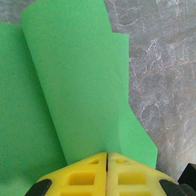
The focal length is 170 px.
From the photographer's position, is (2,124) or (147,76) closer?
(2,124)

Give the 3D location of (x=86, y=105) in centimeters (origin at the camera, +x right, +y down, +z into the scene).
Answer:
(-0.5, 0.3, 7.8)

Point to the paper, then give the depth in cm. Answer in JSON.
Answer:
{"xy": [75, 81], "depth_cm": 7.4}

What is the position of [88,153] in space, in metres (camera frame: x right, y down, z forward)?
(-0.005, 0.028, 0.085)

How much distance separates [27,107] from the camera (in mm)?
70

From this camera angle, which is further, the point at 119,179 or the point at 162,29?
the point at 162,29

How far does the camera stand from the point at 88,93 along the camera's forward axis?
7.8cm

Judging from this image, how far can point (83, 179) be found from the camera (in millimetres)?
72

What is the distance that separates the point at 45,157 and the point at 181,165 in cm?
16.4

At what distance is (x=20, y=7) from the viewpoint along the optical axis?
68mm

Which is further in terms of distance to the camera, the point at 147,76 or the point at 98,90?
the point at 147,76

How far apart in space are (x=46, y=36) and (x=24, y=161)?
0.05 m

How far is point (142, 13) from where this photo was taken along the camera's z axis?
0.11m

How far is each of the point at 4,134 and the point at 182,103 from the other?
156 mm

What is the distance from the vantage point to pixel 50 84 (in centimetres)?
7.0

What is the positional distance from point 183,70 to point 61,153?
0.14 meters

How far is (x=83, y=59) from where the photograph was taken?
2.93 inches

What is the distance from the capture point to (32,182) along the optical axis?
7.7cm
